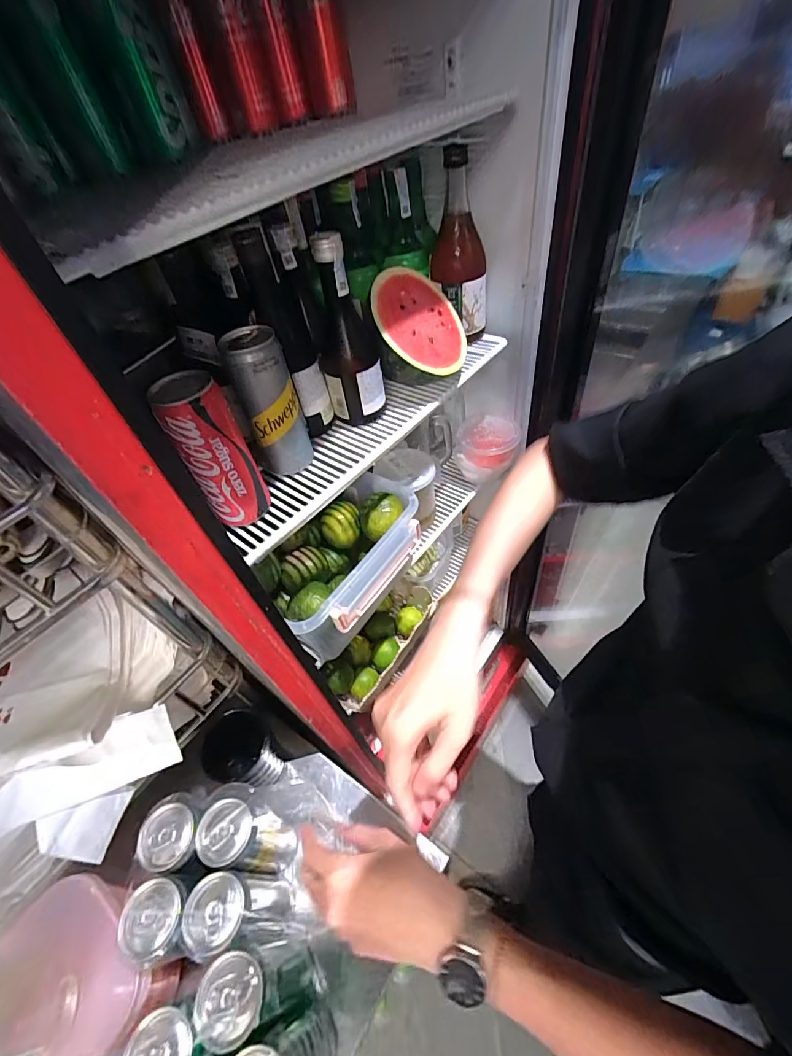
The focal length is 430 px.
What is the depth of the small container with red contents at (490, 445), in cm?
75.9
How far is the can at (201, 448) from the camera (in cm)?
39.8
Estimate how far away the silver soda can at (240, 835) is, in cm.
45.5
